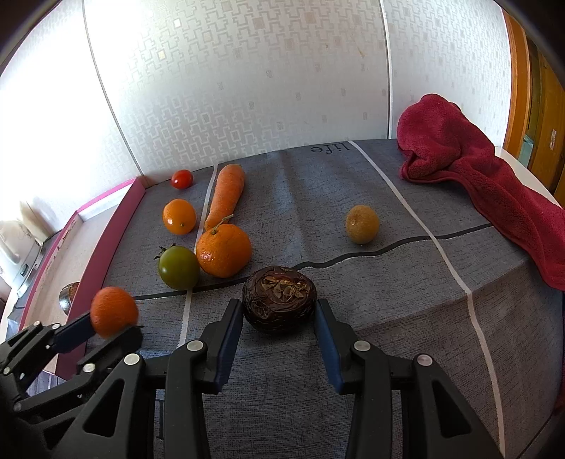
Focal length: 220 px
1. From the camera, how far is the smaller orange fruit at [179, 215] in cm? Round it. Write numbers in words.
Eighteen centimetres.
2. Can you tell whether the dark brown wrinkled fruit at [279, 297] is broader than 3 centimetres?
Yes.
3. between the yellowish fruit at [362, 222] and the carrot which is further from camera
The carrot.
